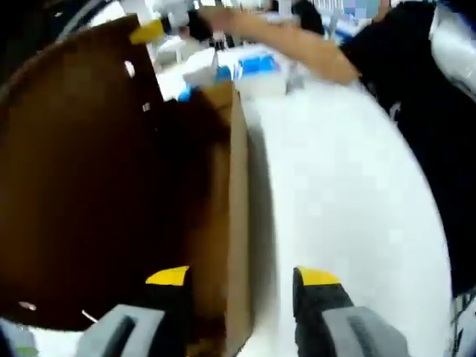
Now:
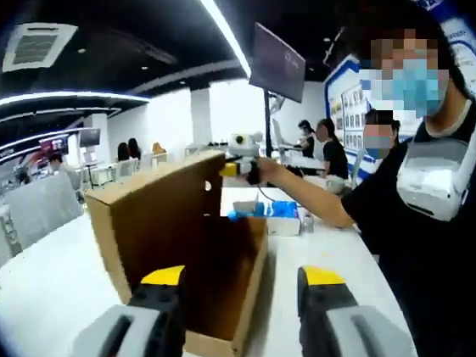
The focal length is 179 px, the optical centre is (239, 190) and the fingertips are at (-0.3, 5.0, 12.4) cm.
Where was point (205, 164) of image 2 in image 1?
[106, 36]
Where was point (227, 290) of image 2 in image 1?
[204, 204]
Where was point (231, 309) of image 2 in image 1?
[214, 238]
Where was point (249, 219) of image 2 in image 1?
[206, 92]
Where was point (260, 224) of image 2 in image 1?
[226, 94]
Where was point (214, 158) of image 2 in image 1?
[116, 23]
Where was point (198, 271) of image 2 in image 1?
[156, 193]
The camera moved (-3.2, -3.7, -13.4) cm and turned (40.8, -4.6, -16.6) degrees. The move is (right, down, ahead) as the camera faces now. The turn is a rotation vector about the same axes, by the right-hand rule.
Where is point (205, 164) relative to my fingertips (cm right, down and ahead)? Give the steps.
Same point in image 1: (106, 36)
Lens distortion: too large to triangulate
Depth by eye ≈ 30.1 cm
Right of the camera ≈ -5.8 cm
Down from the camera ≈ -4.5 cm
Offset = (right, down, depth) − fingertips = (-5.8, -4.5, 30.1) − (-0.3, 5.0, 12.4) = (-5.5, -9.5, 17.7) cm
Would closing now pinch that exact spot? no
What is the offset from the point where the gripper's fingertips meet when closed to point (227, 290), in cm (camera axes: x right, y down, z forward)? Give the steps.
Same point in image 1: (204, 204)
Lens distortion: too large to triangulate
Depth by eye ≈ 29.7 cm
Right of the camera ≈ -2.2 cm
Down from the camera ≈ 18.7 cm
Offset = (right, down, depth) − fingertips = (-2.2, 18.7, 29.7) − (-0.3, 5.0, 12.4) = (-1.9, 13.7, 17.3) cm
Would closing now pinch that exact spot? no
